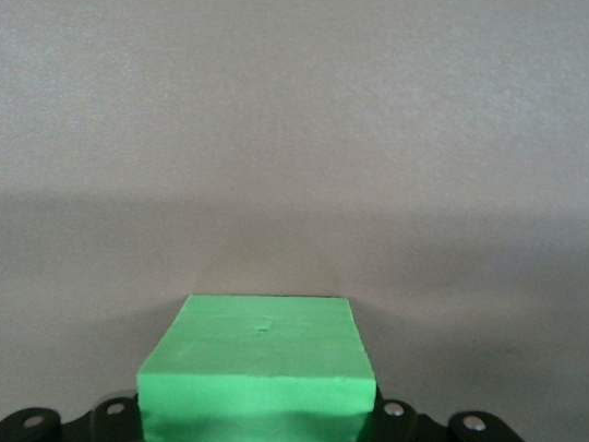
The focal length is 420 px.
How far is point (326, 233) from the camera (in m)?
0.159
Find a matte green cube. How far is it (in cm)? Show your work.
Position in the image: (259, 383)
Opposite edges: (139, 388), (375, 388)
Size in pixels = 375 − 139 = 236 px
Actual size ≈ 6.0 cm
Distance = focal length × actual size ÷ size in pixels = 420 × 6.0 ÷ 236 = 10.7 cm
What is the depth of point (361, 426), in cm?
10.9
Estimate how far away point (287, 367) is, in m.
0.110
